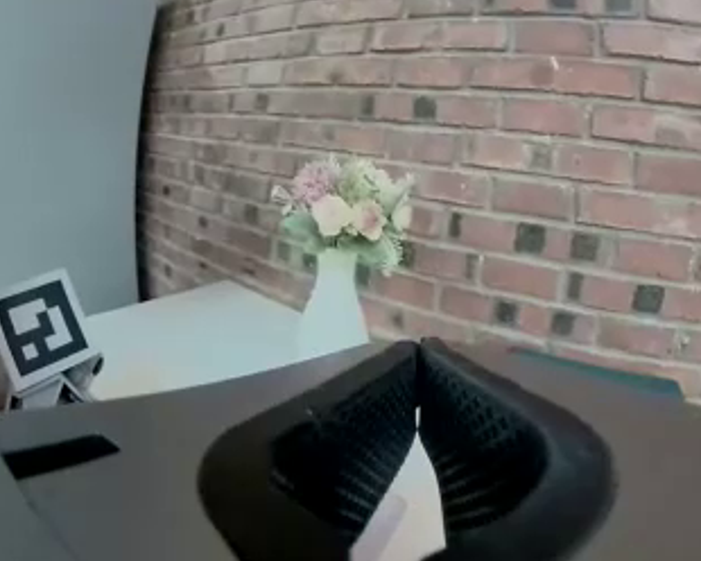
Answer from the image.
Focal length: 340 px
The actual distance between the surface at column 306, row 41 and the surface at column 589, row 82 is close to 52.0 centimetres.
The camera sees the surface at column 589, row 82 at a depth of 33.7 centimetres.
Measured from the camera, the surface at column 306, row 41 is 55.9 centimetres away.
Taking depth into account, the surface at column 518, row 301 and the surface at column 353, row 419 are 47.5 centimetres apart.
The distance between the lens and the surface at column 604, row 313 is 42.6 centimetres.
The surface at column 663, row 381 is at a depth of 39.7 centimetres.
The distance between the camera and the surface at column 518, row 301 comes out to 48.9 centimetres.
